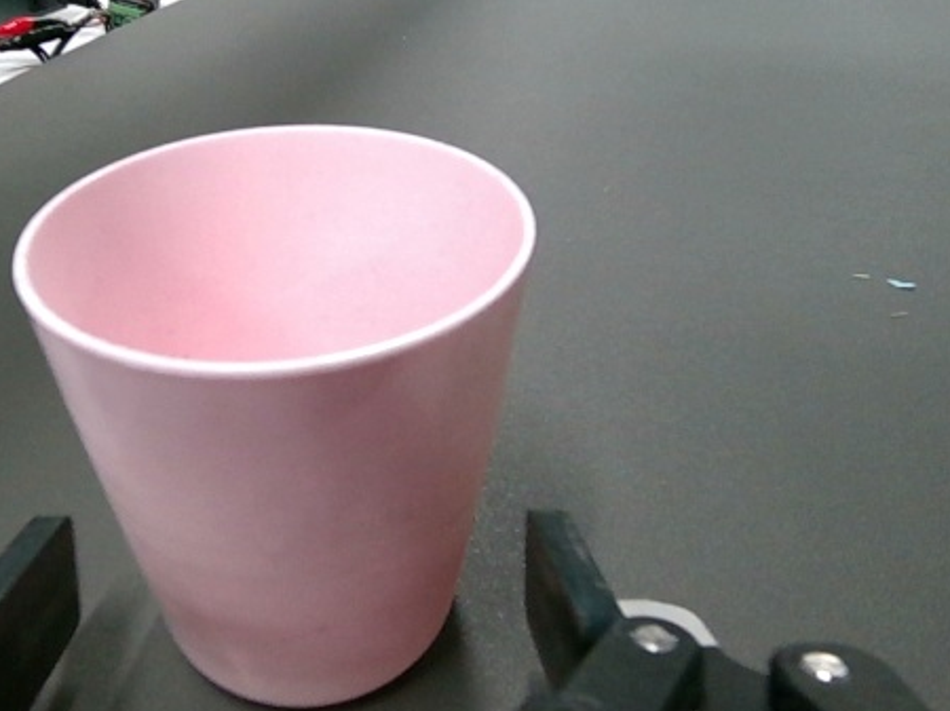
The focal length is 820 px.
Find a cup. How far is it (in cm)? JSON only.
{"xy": [288, 382], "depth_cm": 9.0}
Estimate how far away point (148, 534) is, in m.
0.117
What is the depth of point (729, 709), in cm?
10.0
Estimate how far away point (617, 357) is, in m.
0.225
